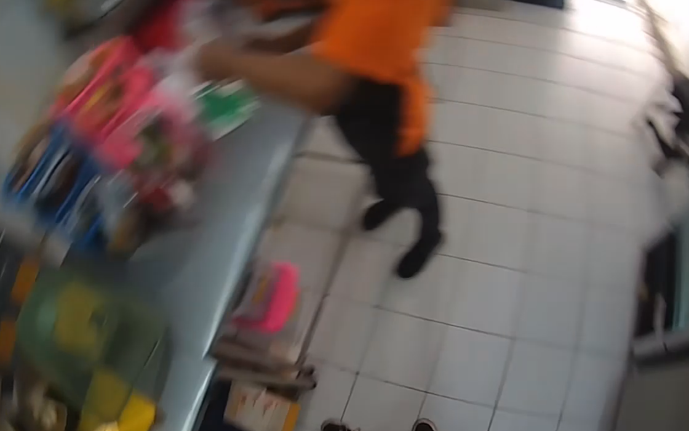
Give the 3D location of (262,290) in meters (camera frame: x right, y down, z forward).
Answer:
(-0.311, 0.286, 1.391)

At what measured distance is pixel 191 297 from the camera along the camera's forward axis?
0.90 m

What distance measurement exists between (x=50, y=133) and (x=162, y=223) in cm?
42.0

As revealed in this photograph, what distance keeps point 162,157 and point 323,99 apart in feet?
2.15

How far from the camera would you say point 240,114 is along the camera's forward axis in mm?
1094

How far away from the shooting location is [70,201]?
2.917 ft

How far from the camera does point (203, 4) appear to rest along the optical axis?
2.259ft

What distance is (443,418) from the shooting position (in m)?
1.33

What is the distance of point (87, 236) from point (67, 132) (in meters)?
0.32

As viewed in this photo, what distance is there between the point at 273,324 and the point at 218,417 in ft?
1.48

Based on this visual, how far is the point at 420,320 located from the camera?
1568 mm

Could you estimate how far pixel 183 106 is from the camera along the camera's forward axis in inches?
44.04

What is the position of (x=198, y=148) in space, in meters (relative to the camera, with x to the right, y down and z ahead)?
(-0.421, -0.192, 1.021)

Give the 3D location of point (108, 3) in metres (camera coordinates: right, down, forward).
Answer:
(-1.717, -1.551, 2.035)

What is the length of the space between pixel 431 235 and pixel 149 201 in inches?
42.93

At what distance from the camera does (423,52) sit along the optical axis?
0.79 metres

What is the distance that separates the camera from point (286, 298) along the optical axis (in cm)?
145.5

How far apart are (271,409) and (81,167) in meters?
1.08
